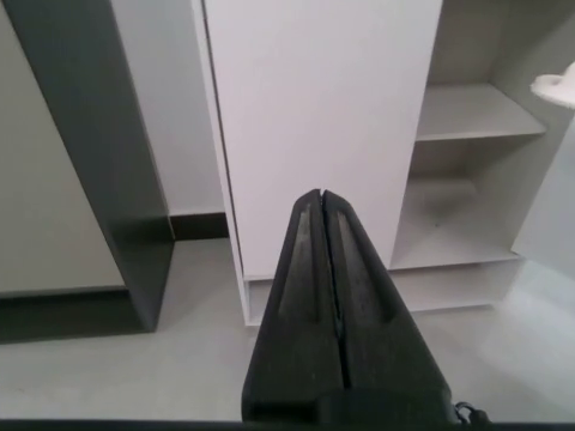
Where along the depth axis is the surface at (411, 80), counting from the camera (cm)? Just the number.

45.0

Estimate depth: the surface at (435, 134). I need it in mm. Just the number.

548

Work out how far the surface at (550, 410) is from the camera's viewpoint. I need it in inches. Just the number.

23.9

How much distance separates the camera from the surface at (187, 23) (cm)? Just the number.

65.5

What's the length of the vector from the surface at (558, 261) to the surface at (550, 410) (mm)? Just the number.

236

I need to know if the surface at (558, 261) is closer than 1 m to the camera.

yes

